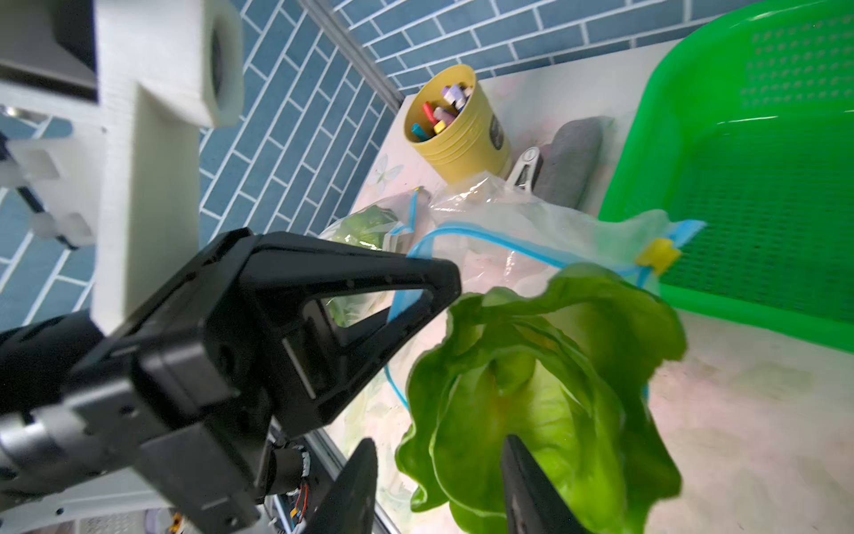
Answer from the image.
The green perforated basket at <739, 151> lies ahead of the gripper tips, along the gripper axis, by 27.3 centimeters.
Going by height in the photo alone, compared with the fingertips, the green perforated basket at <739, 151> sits higher.
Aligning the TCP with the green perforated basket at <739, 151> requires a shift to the right.
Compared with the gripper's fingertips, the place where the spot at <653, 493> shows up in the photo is lower.
